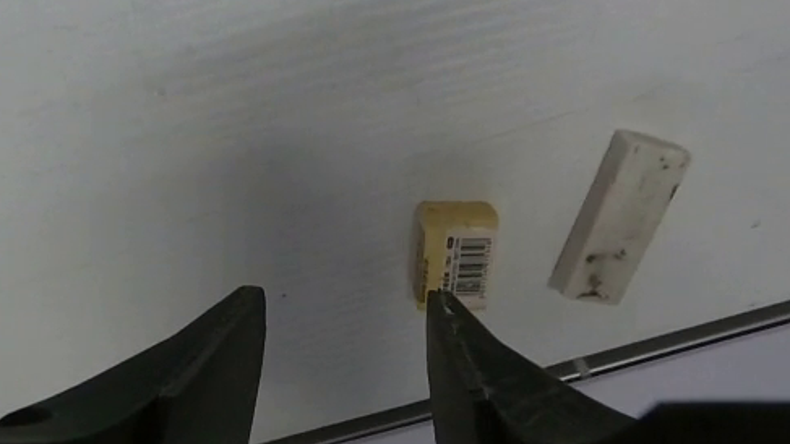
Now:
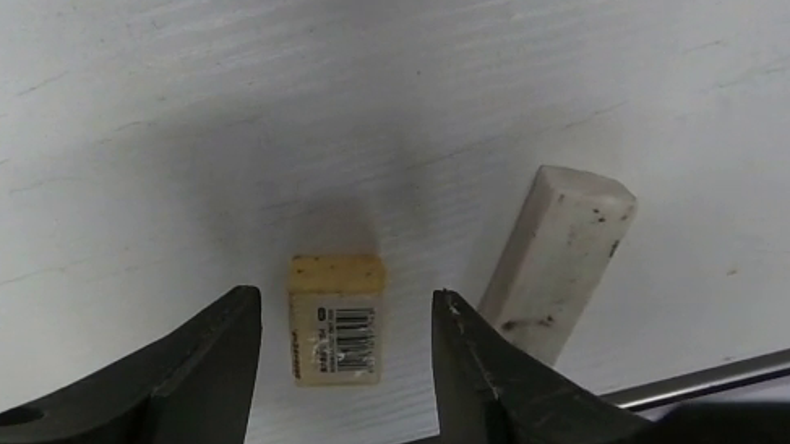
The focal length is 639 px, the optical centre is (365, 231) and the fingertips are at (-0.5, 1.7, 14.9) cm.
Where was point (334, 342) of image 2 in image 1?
[457, 268]
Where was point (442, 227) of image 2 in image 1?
[540, 176]
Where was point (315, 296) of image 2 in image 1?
[445, 227]
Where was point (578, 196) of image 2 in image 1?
[648, 148]
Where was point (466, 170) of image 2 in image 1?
[558, 132]
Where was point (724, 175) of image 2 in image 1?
[752, 140]
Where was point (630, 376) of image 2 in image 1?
[677, 318]
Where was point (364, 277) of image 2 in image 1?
[482, 214]
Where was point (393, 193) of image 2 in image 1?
[502, 150]
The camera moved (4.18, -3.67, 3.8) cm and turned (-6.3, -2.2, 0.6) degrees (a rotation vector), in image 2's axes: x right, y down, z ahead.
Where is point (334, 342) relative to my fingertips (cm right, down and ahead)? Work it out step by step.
In image 1: (457, 268)
Lens distortion: small
With the camera's turn undone = (457, 268) rotated by (6.3, 2.2, -0.6) degrees = (482, 197)
Parallax in x = 482 - 334 = 148 px
Pixels from centre = 482 - 365 = 117 px
Depth = (focal length · move right - pixels from centre · move ahead) / parallax = (639 · 4.18 - 117 · 3.8) / 148 = (2671.02 - 444.6) / 148 = 2226.42 / 148 = 15.0 cm
Right of the camera = (x - centre x) · depth / focal length = (334 - 365) · 15.0 / 639 = -0.7 cm
Down from the camera = (y - centre y) · depth / focal length = (342 - 231) · 15.0 / 639 = 2.6 cm
Offset = (right, down, depth) - fingertips = (-0.7, 2.6, 15.0) - (-0.5, 1.7, 14.9) = (-0.2, 0.9, 0.1) cm
Would the fingertips close on that exact spot? yes
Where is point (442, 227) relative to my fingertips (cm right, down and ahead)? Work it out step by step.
In image 1: (540, 176)
Lens distortion: small
With the camera's turn undone = (540, 176) rotated by (6.3, 2.2, -0.6) degrees = (569, 101)
Parallax in x = 569 - 442 = 127 px
Pixels from centre = 569 - 365 = 204 px
Depth = (focal length · move right - pixels from centre · move ahead) / parallax = (639 · 4.18 - 204 · 3.8) / 127 = (2671.02 - 775.2) / 127 = 1895.82 / 127 = 14.9 cm
Right of the camera = (x - centre x) · depth / focal length = (442 - 365) · 14.9 / 639 = 1.8 cm
Down from the camera = (y - centre y) · depth / focal length = (227 - 231) · 14.9 / 639 = -0.1 cm
Offset = (right, down, depth) - fingertips = (1.8, -0.1, 14.9) - (-0.5, 1.7, 14.9) = (2.3, -1.8, 0.0) cm
Would the fingertips close on that exact spot? maybe
